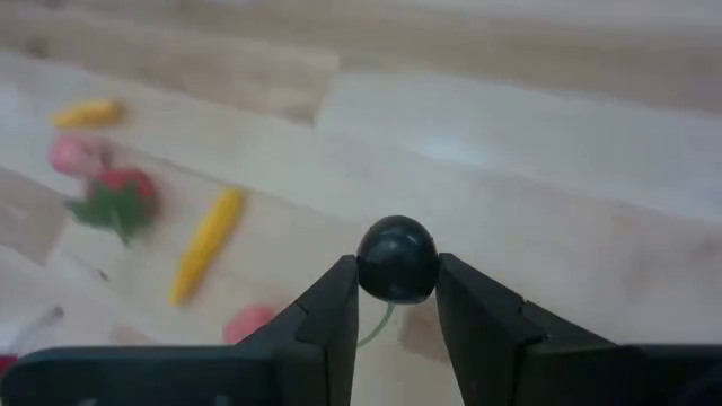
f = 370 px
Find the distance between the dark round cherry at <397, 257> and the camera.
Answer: 10.1 cm.
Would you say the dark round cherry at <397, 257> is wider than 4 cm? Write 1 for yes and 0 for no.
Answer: 0
